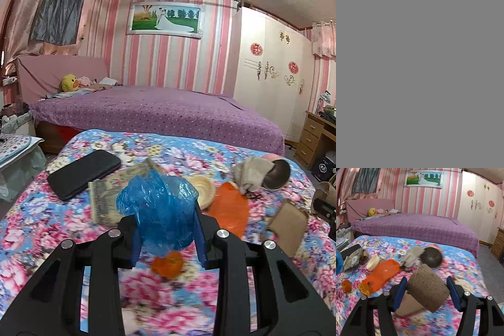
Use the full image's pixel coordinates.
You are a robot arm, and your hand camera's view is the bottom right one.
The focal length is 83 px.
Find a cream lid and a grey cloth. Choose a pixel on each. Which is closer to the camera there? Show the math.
Cream lid: pixel (373, 262), depth ≈ 22.2 cm
Grey cloth: pixel (413, 255), depth ≈ 26.7 cm
Comparison: 22.2 < 26.7
Answer: cream lid
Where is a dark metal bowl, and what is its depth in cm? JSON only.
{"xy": [431, 257], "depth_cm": 30.3}
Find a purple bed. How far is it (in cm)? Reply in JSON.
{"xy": [413, 227], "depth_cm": 91.9}
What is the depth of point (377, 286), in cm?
18.3
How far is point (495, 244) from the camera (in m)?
1.587
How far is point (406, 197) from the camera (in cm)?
231.4
